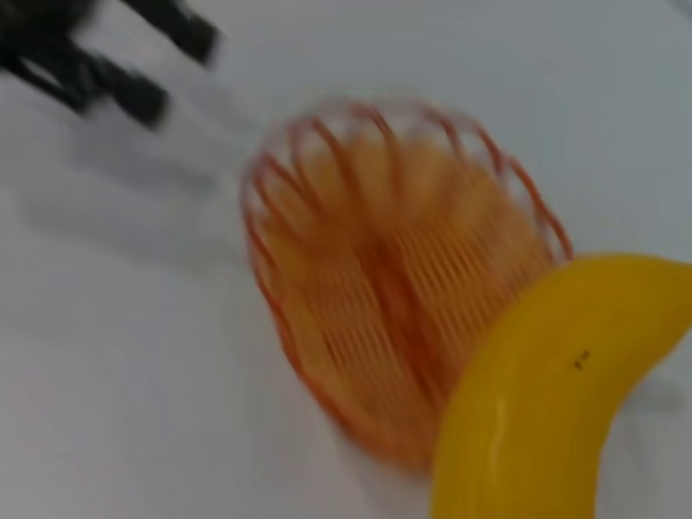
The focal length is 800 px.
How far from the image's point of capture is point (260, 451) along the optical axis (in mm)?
311

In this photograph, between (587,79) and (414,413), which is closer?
(414,413)

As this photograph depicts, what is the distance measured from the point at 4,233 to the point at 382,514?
21.7 centimetres

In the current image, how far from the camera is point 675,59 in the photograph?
19.02 inches

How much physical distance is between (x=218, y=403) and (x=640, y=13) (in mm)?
369

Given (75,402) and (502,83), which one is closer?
(75,402)

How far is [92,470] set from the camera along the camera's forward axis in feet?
0.993

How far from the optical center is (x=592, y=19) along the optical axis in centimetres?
50.5

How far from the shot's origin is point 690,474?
314 millimetres

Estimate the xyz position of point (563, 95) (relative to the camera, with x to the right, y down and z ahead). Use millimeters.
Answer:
(122, -93, 456)

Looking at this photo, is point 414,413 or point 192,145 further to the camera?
point 192,145

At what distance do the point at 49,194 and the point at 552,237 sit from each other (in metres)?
0.244

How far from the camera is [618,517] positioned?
302 mm

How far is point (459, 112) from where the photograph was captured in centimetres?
44.4

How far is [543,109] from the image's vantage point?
448 mm

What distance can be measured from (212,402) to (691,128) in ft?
0.977

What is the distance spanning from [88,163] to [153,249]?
0.070 m

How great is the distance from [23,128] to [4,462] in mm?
192

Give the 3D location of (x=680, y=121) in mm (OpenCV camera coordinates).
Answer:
(183, -75, 447)

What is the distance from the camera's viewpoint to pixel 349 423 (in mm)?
318

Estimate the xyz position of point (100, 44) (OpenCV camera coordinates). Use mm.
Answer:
(-144, -127, 471)
